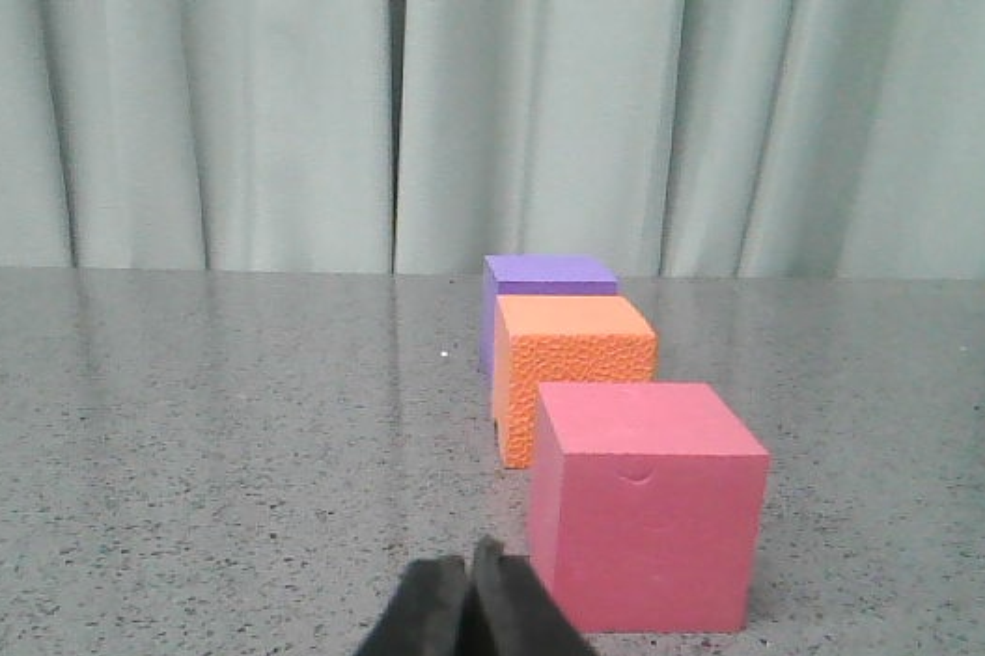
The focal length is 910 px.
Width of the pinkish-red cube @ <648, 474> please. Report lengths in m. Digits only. 0.074
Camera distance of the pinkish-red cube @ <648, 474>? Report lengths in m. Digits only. 0.260
